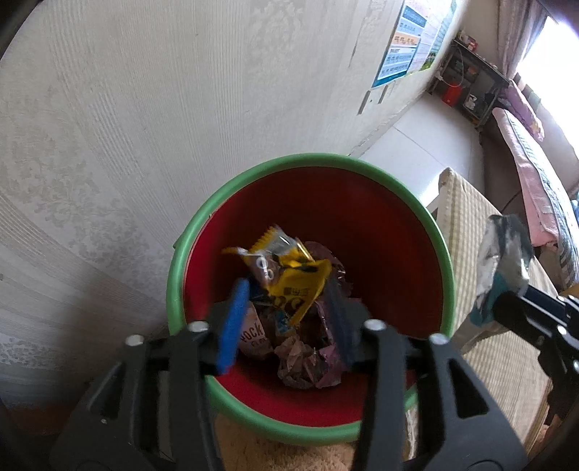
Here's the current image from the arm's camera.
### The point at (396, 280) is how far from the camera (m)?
0.237m

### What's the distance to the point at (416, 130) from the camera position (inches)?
45.6in

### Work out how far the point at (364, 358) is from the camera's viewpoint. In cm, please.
6.2cm

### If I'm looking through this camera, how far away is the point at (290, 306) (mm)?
124mm

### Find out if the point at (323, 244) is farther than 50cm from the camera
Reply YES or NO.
NO

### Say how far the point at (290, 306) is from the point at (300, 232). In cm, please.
18.1cm

